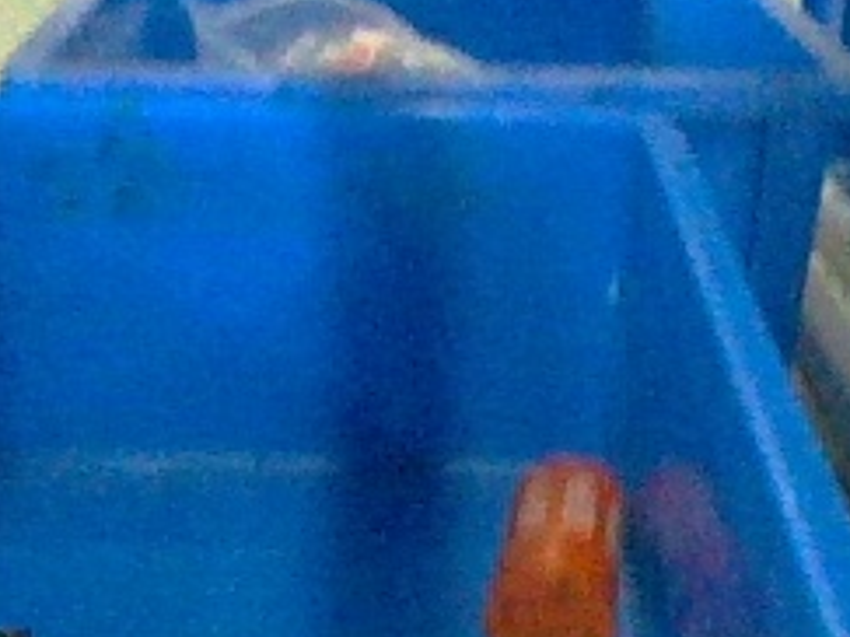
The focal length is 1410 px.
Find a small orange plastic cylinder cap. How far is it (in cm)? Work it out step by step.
Pixel: (554, 593)
Endpoints: (499, 566), (618, 570)
Size in the image = sqrt((618 - 499)^2 + (570 - 566)^2) = 119 px
Actual size: about 4.2 cm
Distance from the camera = focal length * actual size / size in the image = 1410 * 4.2 / 119 = 49.8 cm
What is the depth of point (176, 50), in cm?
81.4
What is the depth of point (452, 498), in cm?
57.9
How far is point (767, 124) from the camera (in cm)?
57.2
